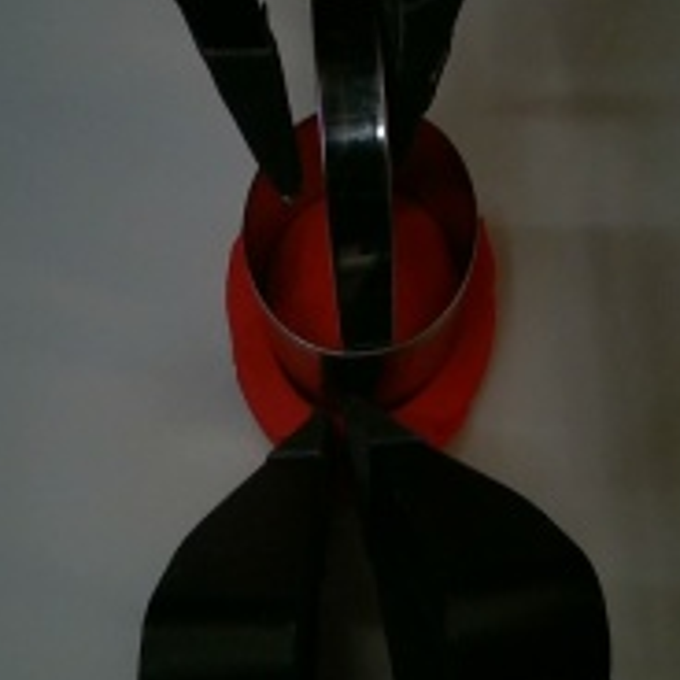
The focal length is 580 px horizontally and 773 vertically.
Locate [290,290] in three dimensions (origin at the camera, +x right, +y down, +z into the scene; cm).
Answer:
(-1.3, -1.0, 15.1)

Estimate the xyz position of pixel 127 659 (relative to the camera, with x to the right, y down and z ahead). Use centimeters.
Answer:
(-5.3, 6.0, 14.2)

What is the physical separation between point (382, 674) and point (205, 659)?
0.077 m

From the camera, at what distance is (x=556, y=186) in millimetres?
178

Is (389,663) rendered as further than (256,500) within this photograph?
Yes

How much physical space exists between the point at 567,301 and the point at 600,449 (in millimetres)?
33

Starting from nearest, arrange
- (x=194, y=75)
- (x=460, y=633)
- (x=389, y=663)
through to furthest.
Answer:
(x=460, y=633) < (x=389, y=663) < (x=194, y=75)

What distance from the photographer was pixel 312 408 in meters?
0.144

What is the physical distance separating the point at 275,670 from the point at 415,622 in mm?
46

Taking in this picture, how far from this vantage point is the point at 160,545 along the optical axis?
0.151 metres

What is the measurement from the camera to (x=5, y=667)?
143 mm

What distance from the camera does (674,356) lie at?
15.8 cm

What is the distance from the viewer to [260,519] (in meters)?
0.092

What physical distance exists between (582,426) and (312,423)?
2.88 inches

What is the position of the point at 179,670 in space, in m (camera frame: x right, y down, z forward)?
(-0.020, 0.030, 0.069)

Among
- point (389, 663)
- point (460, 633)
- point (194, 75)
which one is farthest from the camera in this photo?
point (194, 75)

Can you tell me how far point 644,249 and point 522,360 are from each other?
0.046 meters

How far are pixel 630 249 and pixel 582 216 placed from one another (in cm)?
1.5

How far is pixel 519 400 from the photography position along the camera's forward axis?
0.156m

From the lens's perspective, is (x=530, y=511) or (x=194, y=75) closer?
(x=530, y=511)

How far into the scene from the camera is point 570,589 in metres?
0.073

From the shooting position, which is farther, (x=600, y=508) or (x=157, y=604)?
(x=600, y=508)

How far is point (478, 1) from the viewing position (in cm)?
20.5
